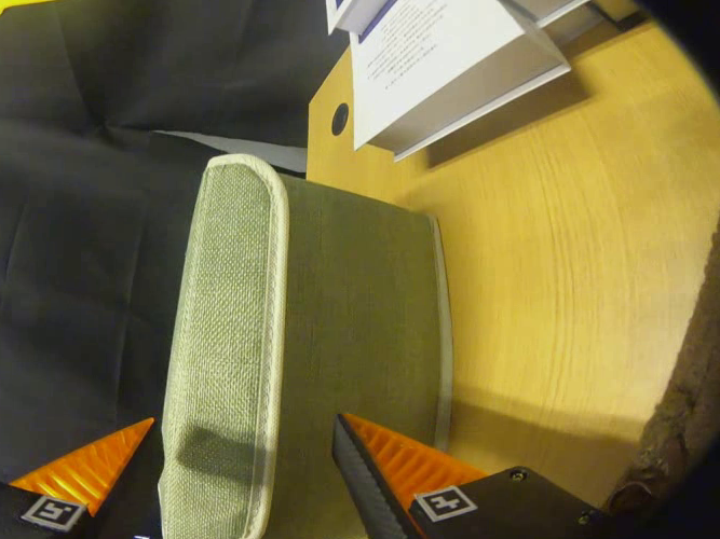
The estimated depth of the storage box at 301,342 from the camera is 7 in.
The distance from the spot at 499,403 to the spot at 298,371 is 5 in.
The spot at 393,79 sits 8 in from the camera.
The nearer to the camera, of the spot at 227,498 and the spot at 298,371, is the spot at 227,498.
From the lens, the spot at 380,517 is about 3 in away.
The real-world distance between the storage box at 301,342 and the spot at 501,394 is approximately 5 in.
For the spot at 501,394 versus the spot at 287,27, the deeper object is the spot at 287,27.
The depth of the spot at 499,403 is 8 in.
